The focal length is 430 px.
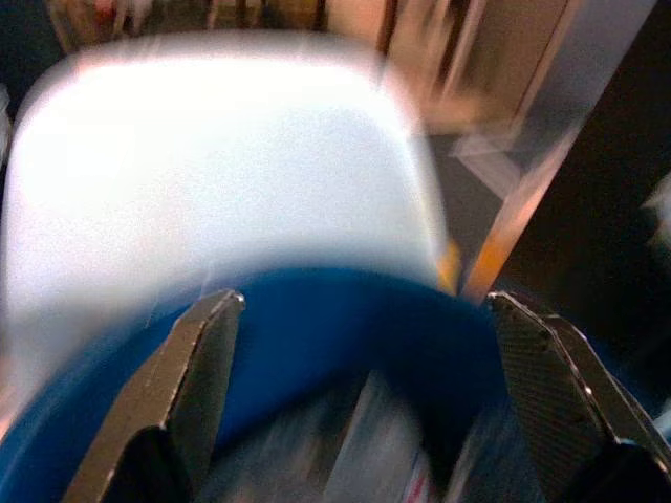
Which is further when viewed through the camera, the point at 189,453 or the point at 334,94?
the point at 334,94

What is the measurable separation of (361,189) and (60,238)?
0.216 meters

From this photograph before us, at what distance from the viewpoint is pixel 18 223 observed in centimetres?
25.9

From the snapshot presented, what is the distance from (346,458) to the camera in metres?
0.292

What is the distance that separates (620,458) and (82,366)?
231 mm

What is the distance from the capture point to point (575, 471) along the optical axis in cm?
7.3

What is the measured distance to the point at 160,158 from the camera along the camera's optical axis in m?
0.293

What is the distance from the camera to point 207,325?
8.7cm

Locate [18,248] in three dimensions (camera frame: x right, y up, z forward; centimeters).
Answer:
(-19.7, 0.0, 26.2)

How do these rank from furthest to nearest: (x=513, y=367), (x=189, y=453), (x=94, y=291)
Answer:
1. (x=94, y=291)
2. (x=513, y=367)
3. (x=189, y=453)

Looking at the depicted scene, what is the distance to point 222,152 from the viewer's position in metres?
0.311

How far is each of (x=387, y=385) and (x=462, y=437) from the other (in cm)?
6.6

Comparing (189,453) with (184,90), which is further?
(184,90)

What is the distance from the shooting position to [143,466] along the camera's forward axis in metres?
0.067

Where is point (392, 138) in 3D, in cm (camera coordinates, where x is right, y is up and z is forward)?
(4.4, 8.9, 34.6)

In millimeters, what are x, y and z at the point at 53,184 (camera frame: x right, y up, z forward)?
(-177, 40, 264)

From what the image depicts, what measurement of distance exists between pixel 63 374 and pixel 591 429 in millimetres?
232

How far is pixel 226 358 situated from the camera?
0.323 ft

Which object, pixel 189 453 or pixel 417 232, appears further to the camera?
pixel 417 232

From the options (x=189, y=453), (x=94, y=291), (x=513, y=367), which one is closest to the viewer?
(x=189, y=453)

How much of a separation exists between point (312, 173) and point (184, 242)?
11.1 cm

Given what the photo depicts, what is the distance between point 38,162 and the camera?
10.21 inches
